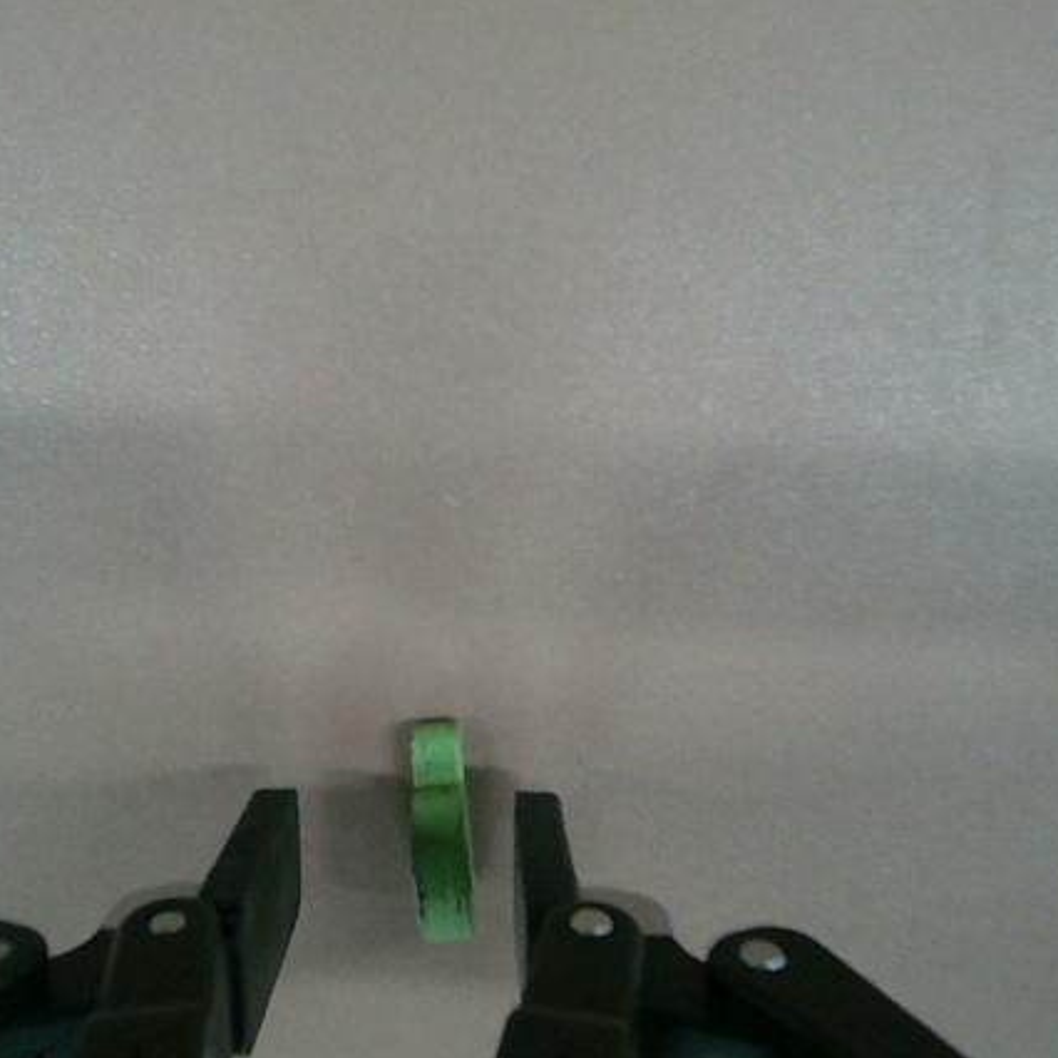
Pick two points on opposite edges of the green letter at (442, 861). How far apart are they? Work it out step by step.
True span ≈ 3.7 cm
Edge pixels: (435, 718), (447, 939)
Span in pixels = √((447 - 435)² + (939 - 718)²) = 221 px
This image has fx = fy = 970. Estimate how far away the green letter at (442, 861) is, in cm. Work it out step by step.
Depth = focal length · true span / span in pixels = 970 · 3.7 / 221 = 16.2 cm
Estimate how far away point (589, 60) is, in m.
0.156
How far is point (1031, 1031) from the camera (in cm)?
17.4
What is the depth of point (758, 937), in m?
0.111
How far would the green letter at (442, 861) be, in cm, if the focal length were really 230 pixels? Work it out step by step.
Depth = focal length · true span / span in pixels = 230 · 3.7 / 221 = 3.9 cm
